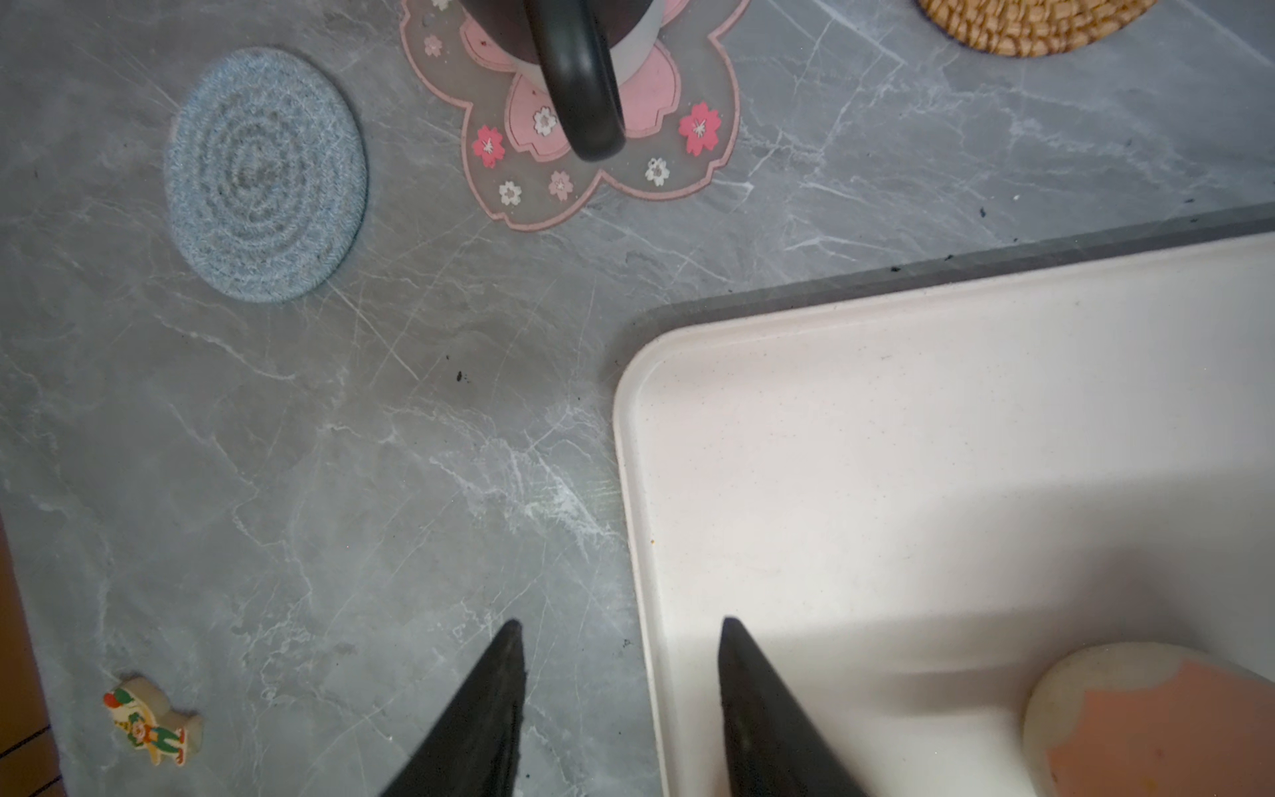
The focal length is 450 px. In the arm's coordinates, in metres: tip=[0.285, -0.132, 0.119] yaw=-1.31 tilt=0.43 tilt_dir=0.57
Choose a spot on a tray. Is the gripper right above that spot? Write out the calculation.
Tray: at (958, 483)
Where the gripper would land: (649, 499)
Error right in the image ≈ 0.124 m
Error up in the image ≈ 0.011 m
Image right, in the arm's axes = (cos(yaw), sin(yaw)) = (cos(-1.31), sin(-1.31)) = (0.258, -0.966)
Image up, in the arm's axes = (-sin(yaw), cos(yaw)) = (0.966, 0.258)
Move = error right · image right + error up · image up = 0.124 · (0.258, -0.966) + 0.011 · (0.966, 0.258) = (0.043, -0.117) m
New position = tip + move = (0.285, -0.132) + (0.043, -0.117) = (0.328, -0.249) m
Distance to move = √(0.043² + (-0.117)²) = 0.125 m
Lined up (within 0.02 m)? 0.125 ≥ 0.02, so no
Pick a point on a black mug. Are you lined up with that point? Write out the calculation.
Black mug: at (560, 34)
Where the gripper would land: (649, 499)
Error right in the image ≈ -0.016 m
Error up in the image ≈ 0.127 m
Image right, in the arm's axes = (cos(yaw), sin(yaw)) = (cos(-1.31), sin(-1.31)) = (0.258, -0.966)
Image up, in the arm's axes = (-sin(yaw), cos(yaw)) = (0.966, 0.258)
Move = error right · image right + error up · image up = -0.016 · (0.258, -0.966) + 0.127 · (0.966, 0.258) = (0.119, 0.048) m
New position = tip + move = (0.285, -0.132) + (0.119, 0.048) = (0.404, -0.084) m
Distance to move = √(0.119² + 0.048²) = 0.128 m
Lined up (within 0.02 m)? 0.128 ≥ 0.02, so no
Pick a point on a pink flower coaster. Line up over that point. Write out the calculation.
Pink flower coaster: at (533, 184)
Where the gripper would land: (649, 499)
Error right in the image ≈ -0.051 m
Error up in the image ≈ 0.130 m
Image right, in the arm's axes = (cos(yaw), sin(yaw)) = (cos(-1.31), sin(-1.31)) = (0.258, -0.966)
Image up, in the arm's axes = (-sin(yaw), cos(yaw)) = (0.966, 0.258)
Move = error right · image right + error up · image up = -0.051 · (0.258, -0.966) + 0.130 · (0.966, 0.258) = (0.112, 0.083) m
New position = tip + move = (0.285, -0.132) + (0.112, 0.083) = (0.397, -0.049) m
Distance to move = √(0.112² + 0.083²) = 0.139 m
Lined up to begin with (within 0.02 m)? 0.139 ≥ 0.02, so no
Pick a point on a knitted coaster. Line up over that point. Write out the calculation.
Knitted coaster: at (263, 159)
Where the gripper would land: (649, 499)
Error right in the image ≈ -0.181 m
Error up in the image ≈ 0.145 m
Image right, in the arm's axes = (cos(yaw), sin(yaw)) = (cos(-1.31), sin(-1.31)) = (0.258, -0.966)
Image up, in the arm's axes = (-sin(yaw), cos(yaw)) = (0.966, 0.258)
Move = error right · image right + error up · image up = -0.181 · (0.258, -0.966) + 0.145 · (0.966, 0.258) = (0.093, 0.212) m
New position = tip + move = (0.285, -0.132) + (0.093, 0.212) = (0.378, 0.080) m
Distance to move = √(0.093² + 0.212²) = 0.232 m
Lined up to begin with (within 0.02 m)? 0.232 ≥ 0.02, so no
